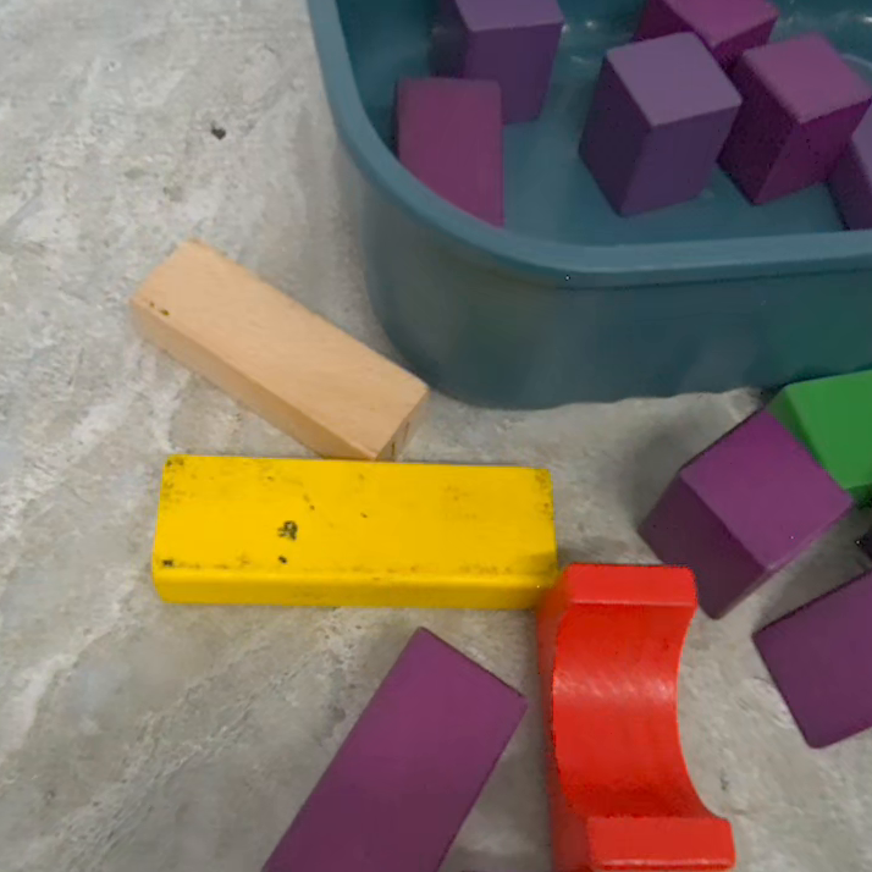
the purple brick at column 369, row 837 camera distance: 159 mm
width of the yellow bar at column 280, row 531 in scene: 30 mm
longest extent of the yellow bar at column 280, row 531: 88 mm
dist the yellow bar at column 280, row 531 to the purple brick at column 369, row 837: 64 mm
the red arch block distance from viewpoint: 152 mm
